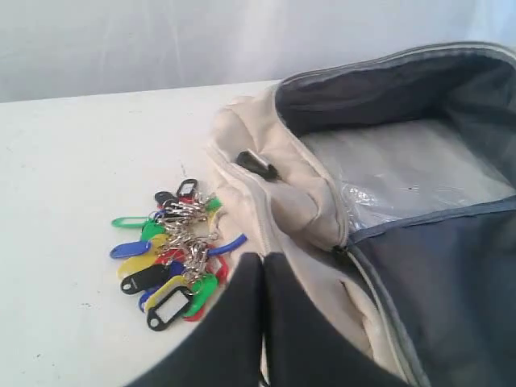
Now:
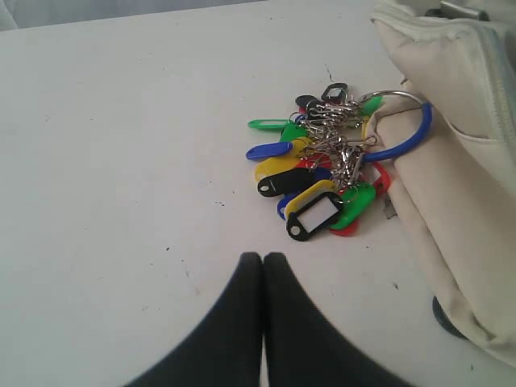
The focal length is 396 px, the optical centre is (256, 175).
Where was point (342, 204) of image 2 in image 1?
[191, 295]
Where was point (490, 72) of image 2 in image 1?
[262, 226]
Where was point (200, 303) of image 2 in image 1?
out of view
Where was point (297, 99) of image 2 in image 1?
[155, 195]
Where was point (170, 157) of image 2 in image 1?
[35, 262]
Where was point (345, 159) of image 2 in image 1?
[194, 254]
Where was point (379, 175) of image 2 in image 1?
[220, 266]
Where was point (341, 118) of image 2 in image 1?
[191, 216]
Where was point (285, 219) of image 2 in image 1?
[145, 313]
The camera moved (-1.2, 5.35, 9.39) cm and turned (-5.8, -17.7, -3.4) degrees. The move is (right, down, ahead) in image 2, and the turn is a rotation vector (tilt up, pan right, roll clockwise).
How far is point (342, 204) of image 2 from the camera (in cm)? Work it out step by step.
Same point in image 1: (191, 295)
Lens distortion: small
Corrected for the turn = (191, 295) rotated by (5.8, 17.7, 3.4) degrees = (309, 251)
Parallax in y = 251 - 204 = 47 px
Pixels from centre = 251 - 175 = 76 px
Depth = (focal length * move down - pixels from centre * move ahead) / parallax = (396 * 5.35 - 76 * 9.39) / 47 = (2118.6 - 713.64) / 47 = 1404.96 / 47 = 29.9 cm
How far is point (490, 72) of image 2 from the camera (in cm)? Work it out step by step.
Same point in image 1: (262, 226)
Lens distortion: small
Corrected for the turn = (262, 226) rotated by (5.8, 17.7, 3.4) degrees = (386, 191)
Parallax in y = 191 - 72 = 119 px
Pixels from centre = 191 - 175 = 16 px
Depth = (focal length * move down - pixels from centre * move ahead) / parallax = (396 * 5.35 - 16 * 9.39) / 119 = (2118.6 - 150.24) / 119 = 1968.36 / 119 = 16.5 cm
